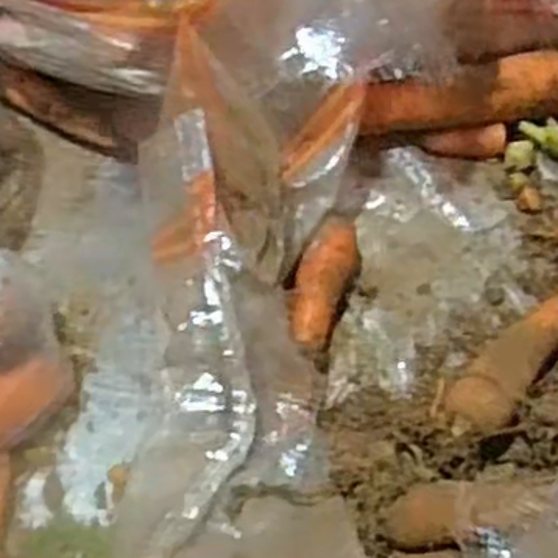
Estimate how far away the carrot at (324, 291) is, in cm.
63.9
